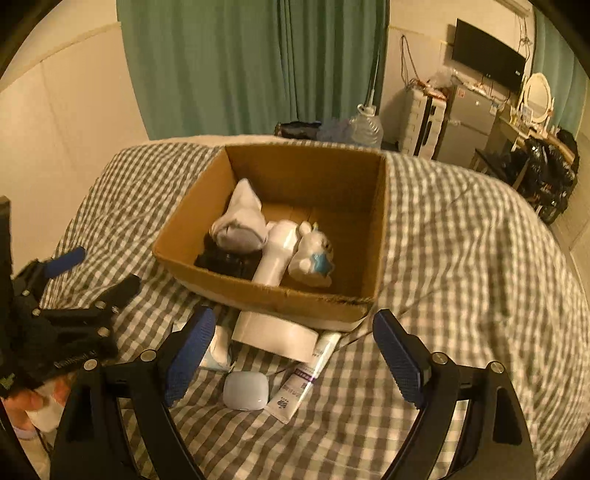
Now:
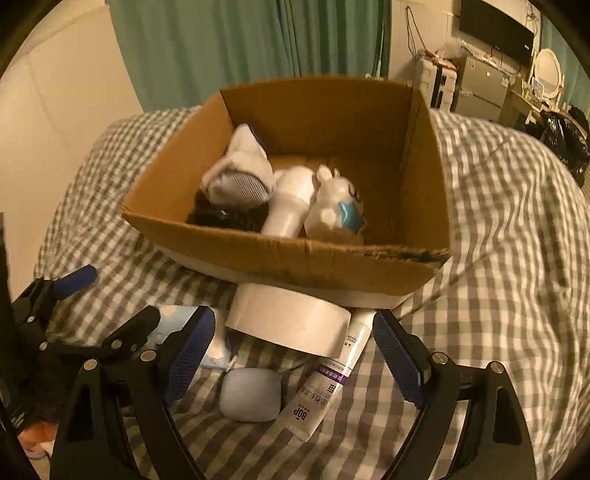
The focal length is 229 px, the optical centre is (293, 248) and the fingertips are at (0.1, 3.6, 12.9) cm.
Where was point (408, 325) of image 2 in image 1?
[361, 343]
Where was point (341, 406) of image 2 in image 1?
[311, 399]
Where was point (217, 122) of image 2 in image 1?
[222, 176]
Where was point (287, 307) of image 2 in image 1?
[273, 329]
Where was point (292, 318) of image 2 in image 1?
[278, 336]
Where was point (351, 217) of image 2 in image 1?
[321, 264]
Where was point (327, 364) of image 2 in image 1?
[301, 369]
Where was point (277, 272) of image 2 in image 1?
[266, 305]
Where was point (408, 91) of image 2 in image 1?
[377, 160]
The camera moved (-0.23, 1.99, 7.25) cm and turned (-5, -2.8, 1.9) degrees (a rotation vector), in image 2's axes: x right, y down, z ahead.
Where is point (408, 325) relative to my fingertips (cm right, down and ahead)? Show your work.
Same point in image 1: (361, 343)
Lens distortion: too large to triangulate
Estimated depth ≈ 15.7 cm
Right of the camera ≈ 9.0 cm
Down from the camera ≈ 6.1 cm
Offset = (right, down, depth) − fingertips = (9.0, 6.1, 15.7) − (0.1, 3.6, 12.9) = (8.9, 2.5, 2.8) cm
Between the fingers? no
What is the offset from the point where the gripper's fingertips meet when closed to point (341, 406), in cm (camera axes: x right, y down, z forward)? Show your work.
Same point in image 1: (311, 399)
Lens distortion: significant, but it mostly cancels in the depth
Corrected for the turn = (311, 399) rotated by (5, 2.8, -1.9) degrees = (326, 372)
Disparity in y = 372 − 406 = -34 px
Pixels from centre = 372 − 248 = 124 px
Depth = (focal length × move down − pixels from centre × move ahead) ÷ disparity = (229 × 1.99 − 124 × 7.25) ÷ (-34) = (455.71 − 899) ÷ (-34) = -443.29 ÷ (-34) = 13.0 cm
Right of the camera ≈ 3.4 cm
Down from the camera ≈ 11.1 cm
Offset = (right, down, depth) − fingertips = (3.4, 11.1, 13.0) − (0.1, 3.6, 12.9) = (3.3, 7.5, 0.1) cm
Between the fingers? no
